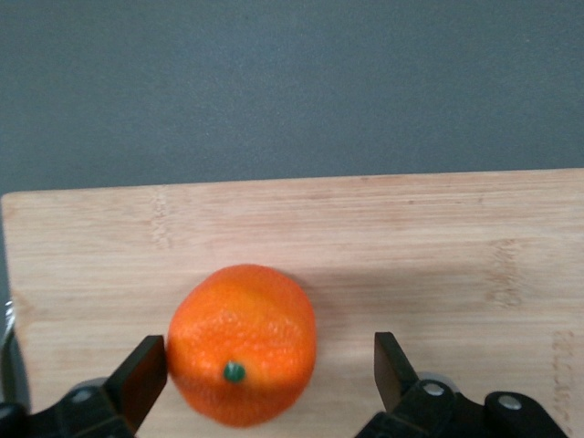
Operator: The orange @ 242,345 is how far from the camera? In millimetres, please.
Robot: 139 mm
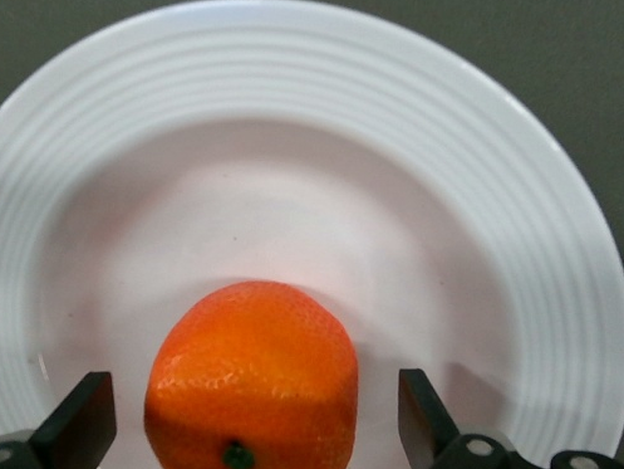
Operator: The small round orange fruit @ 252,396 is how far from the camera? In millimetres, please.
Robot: 130 mm
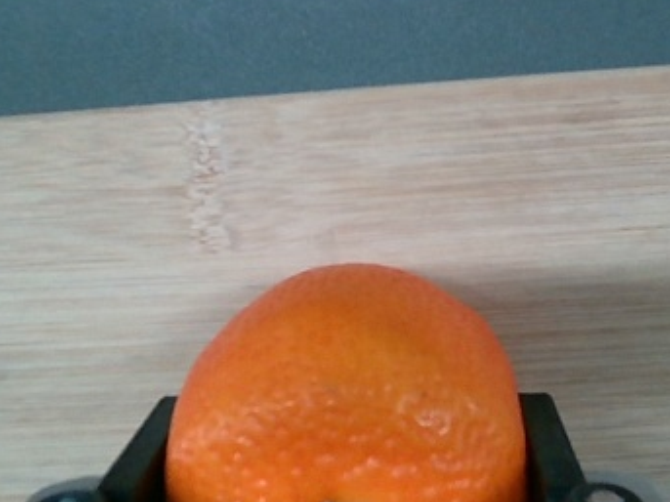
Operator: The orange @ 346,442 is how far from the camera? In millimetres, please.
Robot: 123 mm
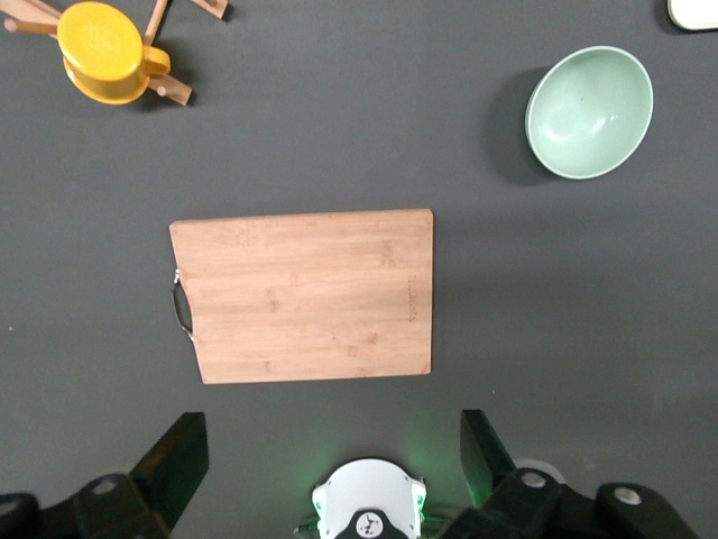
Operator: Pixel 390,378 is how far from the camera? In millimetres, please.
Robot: 640 mm
